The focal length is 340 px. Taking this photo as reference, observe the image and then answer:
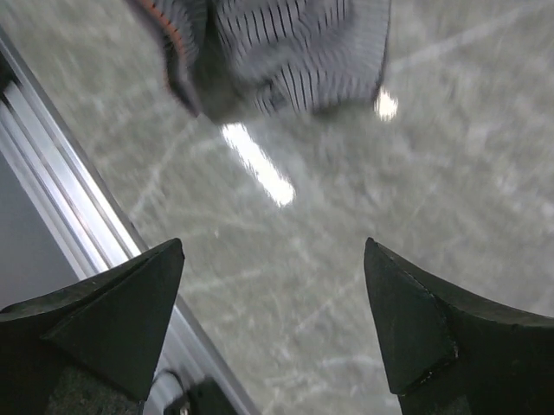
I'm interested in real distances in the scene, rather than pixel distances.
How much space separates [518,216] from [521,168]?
35mm

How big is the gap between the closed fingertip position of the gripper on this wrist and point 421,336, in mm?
76

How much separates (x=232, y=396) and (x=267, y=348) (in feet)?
0.210

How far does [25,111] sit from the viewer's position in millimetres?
400

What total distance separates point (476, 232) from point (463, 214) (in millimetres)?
15

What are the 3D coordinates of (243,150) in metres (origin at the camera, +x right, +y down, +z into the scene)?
(-0.036, -0.050, 0.308)

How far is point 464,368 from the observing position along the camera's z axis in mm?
65

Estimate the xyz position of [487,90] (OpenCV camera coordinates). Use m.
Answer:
(0.148, -0.084, 0.244)

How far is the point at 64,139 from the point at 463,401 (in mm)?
438

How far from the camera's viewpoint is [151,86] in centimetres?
33.9

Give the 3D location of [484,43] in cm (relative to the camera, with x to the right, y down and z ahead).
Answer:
(14.5, -11.7, 24.3)

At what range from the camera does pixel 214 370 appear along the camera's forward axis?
1.077 feet

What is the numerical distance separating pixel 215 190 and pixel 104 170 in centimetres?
13.8

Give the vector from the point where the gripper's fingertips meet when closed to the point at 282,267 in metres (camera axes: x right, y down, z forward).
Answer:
(0.004, 0.036, 0.151)

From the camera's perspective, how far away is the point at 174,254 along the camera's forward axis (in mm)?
138

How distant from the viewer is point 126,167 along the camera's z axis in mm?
353

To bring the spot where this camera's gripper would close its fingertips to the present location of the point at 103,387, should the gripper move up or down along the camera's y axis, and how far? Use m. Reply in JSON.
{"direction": "down", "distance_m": 0.028}

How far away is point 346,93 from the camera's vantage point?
27.6cm

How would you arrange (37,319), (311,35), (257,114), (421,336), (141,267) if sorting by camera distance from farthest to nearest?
(257,114), (311,35), (141,267), (421,336), (37,319)

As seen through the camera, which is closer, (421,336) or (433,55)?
(421,336)

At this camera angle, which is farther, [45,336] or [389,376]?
[389,376]

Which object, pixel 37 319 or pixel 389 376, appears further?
pixel 389 376

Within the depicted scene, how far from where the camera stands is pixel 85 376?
7.8 cm

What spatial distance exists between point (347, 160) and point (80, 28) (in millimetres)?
328

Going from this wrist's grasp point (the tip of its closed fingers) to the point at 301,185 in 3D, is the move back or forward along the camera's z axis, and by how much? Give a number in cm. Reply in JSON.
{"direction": "forward", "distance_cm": 14.3}

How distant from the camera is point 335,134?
281 millimetres

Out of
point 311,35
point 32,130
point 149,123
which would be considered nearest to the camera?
point 311,35
